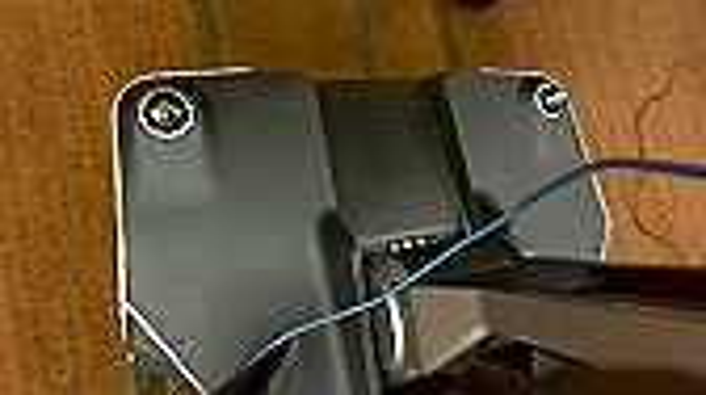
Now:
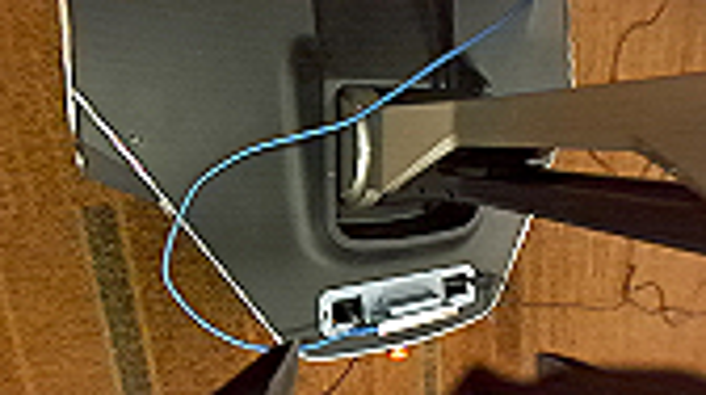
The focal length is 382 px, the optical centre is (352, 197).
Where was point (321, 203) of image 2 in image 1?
[363, 376]
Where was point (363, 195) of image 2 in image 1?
[405, 370]
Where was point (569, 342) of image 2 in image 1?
out of view
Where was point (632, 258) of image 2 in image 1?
out of view
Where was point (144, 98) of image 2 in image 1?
[188, 298]
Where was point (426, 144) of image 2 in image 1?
[459, 331]
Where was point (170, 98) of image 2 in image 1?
[211, 293]
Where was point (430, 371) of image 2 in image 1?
out of view
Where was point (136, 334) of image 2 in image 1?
out of view
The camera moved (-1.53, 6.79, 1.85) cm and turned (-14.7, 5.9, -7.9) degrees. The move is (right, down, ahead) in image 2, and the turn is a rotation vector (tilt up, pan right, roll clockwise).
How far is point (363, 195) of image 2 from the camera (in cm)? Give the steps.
In image 1: (405, 370)
Lens distortion: small
With the camera's turn undone = (405, 370) rotated by (14.7, -5.9, 7.9) degrees = (347, 264)
Shift in y = 264 − 195 = 69 px
Pixels from centre = 264 − 197 = 67 px
Depth = (focal length × move down − pixels from centre × move ahead) ÷ shift = (382 × 6.79 − 67 × 1.85) ÷ 69 = (2593.78 − 123.95) ÷ 69 = 2469.83 ÷ 69 = 35.8 cm
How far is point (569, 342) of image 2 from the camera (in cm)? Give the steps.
In image 1: out of view, so can't triangulate
Depth ≈ 113.6 cm
